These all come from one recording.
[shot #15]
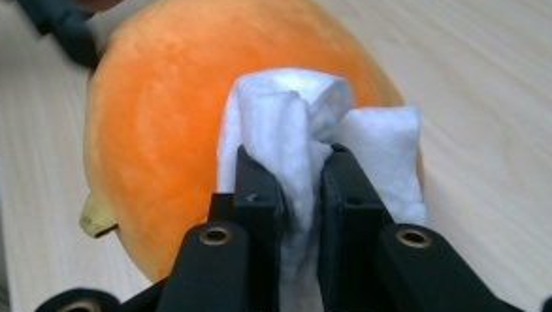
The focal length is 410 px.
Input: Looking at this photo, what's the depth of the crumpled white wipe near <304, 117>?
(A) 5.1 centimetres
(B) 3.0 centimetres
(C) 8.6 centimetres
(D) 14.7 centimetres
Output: (C)
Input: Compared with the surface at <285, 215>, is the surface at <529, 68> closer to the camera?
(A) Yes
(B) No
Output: (B)
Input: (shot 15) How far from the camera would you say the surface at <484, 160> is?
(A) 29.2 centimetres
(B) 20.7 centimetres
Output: (B)
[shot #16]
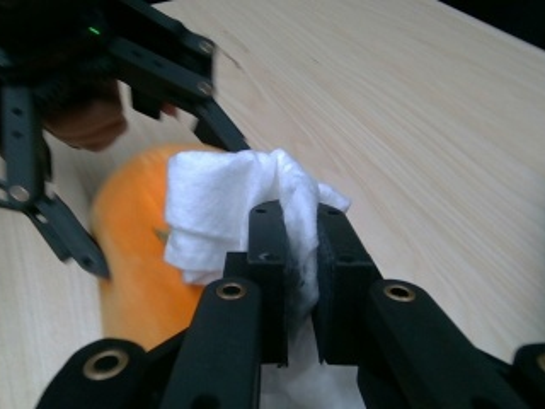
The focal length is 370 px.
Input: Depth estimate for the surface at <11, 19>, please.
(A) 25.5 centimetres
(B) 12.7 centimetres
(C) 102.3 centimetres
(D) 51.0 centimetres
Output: (B)
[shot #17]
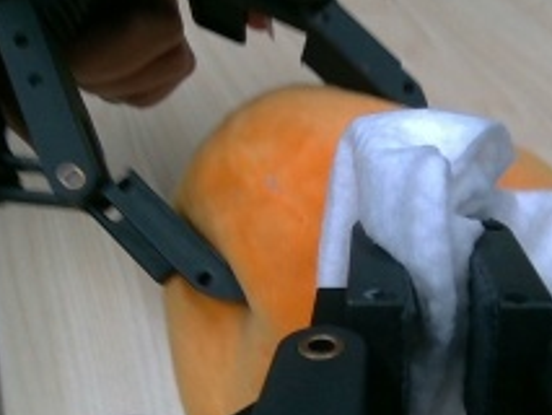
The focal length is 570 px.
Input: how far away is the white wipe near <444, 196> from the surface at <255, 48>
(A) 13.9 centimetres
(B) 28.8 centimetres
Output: (B)
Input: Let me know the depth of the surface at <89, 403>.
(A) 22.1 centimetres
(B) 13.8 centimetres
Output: (A)
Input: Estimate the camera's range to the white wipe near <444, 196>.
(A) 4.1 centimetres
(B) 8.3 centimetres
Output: (B)
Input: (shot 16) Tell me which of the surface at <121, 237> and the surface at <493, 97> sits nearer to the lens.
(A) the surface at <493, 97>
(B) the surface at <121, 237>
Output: (B)
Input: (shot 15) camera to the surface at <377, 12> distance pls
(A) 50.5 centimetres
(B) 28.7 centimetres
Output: (B)
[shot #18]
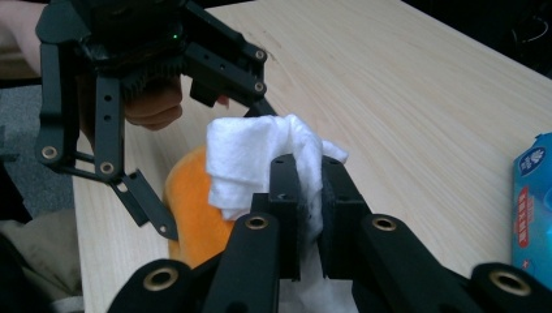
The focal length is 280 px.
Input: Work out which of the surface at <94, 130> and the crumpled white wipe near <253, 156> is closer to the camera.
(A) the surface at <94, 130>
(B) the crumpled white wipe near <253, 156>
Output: (B)
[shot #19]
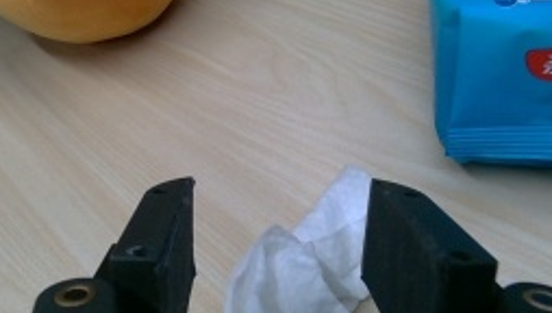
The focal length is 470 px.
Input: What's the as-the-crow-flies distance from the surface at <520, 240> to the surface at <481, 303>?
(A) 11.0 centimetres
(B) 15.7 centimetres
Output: (A)
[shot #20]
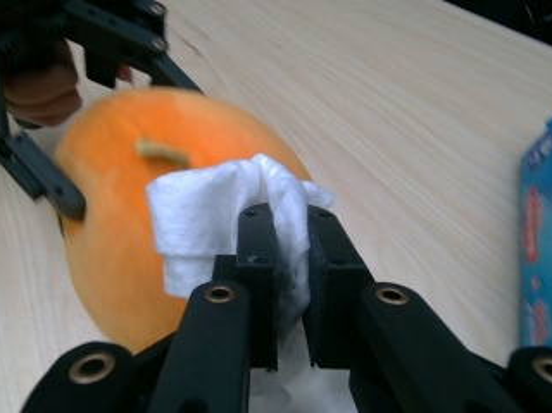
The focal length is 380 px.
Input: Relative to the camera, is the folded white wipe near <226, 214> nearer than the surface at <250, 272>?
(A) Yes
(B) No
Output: (B)
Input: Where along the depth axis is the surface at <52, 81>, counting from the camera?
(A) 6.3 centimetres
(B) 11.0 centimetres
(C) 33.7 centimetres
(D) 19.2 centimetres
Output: (D)
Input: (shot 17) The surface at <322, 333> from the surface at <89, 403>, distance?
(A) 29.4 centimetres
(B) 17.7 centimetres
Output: (B)
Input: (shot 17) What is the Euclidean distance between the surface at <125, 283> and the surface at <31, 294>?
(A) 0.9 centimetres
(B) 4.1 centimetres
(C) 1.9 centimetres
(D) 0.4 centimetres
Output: (B)
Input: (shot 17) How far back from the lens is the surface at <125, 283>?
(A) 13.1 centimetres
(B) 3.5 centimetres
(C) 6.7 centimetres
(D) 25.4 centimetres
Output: (D)
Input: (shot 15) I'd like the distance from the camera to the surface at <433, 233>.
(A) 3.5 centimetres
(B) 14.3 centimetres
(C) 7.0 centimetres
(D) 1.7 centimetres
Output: (C)
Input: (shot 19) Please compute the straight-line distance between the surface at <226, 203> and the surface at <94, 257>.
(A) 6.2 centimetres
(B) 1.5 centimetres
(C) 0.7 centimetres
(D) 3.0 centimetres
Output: (A)
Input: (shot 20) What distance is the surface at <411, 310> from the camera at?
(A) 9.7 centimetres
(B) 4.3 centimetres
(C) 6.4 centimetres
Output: (C)
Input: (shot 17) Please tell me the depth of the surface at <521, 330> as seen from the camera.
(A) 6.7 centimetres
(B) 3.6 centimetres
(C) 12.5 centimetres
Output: (A)
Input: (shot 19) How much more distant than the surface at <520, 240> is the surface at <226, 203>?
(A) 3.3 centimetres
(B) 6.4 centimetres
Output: (A)
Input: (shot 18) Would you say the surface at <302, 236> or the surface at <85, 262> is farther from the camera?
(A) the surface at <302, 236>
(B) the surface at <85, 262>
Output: (B)
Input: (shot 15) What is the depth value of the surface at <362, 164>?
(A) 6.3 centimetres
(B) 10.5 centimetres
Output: (B)
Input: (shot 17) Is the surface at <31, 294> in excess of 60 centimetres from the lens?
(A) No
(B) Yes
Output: (A)
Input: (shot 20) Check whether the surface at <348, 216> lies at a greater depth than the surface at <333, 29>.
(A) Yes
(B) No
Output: (B)
